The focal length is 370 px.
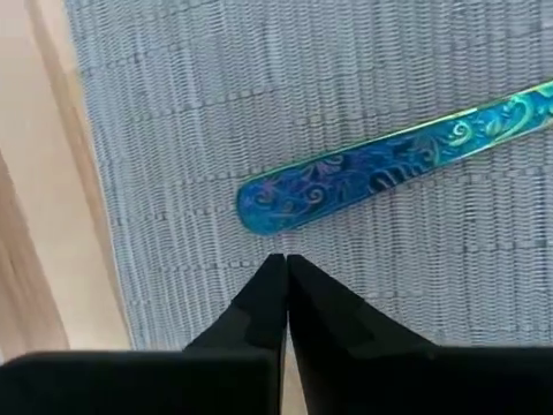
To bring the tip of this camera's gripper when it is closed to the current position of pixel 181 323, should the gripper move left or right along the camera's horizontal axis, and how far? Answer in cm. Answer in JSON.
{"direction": "left", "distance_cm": 4.0}

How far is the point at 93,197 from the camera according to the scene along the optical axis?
0.142 metres

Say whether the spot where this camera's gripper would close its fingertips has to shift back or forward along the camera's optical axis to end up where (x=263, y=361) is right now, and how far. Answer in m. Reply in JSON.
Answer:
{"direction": "back", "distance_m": 0.075}

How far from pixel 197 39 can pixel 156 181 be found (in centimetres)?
5.0

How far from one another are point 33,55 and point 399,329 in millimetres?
158

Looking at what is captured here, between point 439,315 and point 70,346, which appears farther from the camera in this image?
point 70,346

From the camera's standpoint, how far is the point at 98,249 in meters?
0.146

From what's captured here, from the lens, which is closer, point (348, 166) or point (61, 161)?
point (348, 166)

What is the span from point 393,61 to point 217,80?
0.176ft

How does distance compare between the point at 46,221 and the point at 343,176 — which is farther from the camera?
the point at 46,221

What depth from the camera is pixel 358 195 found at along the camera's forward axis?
0.113 meters

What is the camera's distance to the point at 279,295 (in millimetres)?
78

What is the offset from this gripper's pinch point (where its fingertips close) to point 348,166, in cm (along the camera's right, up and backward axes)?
(1.7, 3.1, -0.3)

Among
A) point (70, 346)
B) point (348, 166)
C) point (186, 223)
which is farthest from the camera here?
point (70, 346)

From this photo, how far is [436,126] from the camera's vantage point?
0.343ft

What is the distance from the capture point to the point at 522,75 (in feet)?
0.323

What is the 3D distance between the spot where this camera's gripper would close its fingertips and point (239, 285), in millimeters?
29

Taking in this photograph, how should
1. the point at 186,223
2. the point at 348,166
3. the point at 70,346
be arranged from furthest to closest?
the point at 70,346, the point at 186,223, the point at 348,166

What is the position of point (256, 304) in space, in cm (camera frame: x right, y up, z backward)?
(-0.4, -1.9, -7.3)

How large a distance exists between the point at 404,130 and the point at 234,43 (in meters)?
0.058

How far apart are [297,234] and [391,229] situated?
29mm

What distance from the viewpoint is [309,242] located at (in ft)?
0.399

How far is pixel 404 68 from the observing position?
10.5 centimetres

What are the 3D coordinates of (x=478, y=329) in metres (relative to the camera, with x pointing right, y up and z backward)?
(0.059, -0.036, -0.112)

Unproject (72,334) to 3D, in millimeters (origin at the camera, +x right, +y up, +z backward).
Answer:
(-90, -56, -158)

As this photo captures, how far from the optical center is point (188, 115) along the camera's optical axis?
12.5 centimetres

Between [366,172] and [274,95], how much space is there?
0.037m
